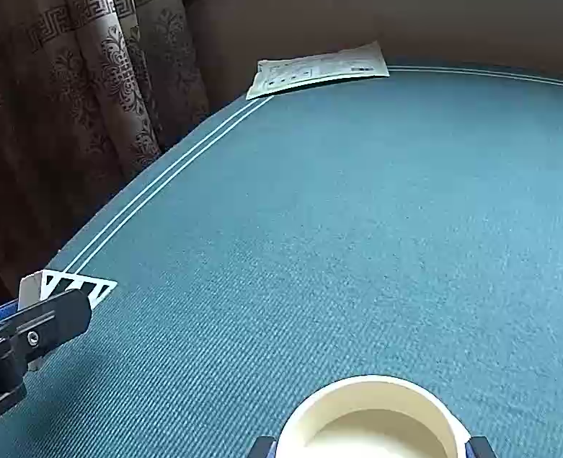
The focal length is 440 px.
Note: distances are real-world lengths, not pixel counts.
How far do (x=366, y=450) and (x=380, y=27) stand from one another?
1.704ft

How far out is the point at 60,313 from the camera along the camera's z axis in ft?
0.52

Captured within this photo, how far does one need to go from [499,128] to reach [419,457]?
0.27 metres

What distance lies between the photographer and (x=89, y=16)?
1.811 ft

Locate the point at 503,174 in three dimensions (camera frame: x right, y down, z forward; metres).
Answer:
(0.131, -0.038, 0.244)

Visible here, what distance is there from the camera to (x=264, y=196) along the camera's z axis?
0.935ft

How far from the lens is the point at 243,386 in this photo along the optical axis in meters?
0.17

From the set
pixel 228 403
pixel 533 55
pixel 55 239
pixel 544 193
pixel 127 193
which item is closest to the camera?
pixel 228 403

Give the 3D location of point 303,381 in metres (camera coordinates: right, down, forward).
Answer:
(0.008, 0.059, 0.165)

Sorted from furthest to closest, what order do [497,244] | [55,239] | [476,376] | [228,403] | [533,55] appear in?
[55,239] > [533,55] > [497,244] > [228,403] > [476,376]

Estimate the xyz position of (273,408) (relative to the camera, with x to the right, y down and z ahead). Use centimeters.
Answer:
(-0.4, 6.7, 15.8)

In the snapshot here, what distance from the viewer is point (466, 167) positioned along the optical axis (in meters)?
0.26

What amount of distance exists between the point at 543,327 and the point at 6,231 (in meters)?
0.92

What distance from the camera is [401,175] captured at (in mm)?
267

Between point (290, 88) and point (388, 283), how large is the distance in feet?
1.03

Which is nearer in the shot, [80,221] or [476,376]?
[476,376]

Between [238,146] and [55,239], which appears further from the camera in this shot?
[55,239]

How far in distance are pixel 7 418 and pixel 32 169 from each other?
673 mm

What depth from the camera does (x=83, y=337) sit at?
22.5cm

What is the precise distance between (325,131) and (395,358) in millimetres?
223

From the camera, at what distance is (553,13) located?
1.248 feet

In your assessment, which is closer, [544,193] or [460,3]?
[544,193]

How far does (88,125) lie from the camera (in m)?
0.67
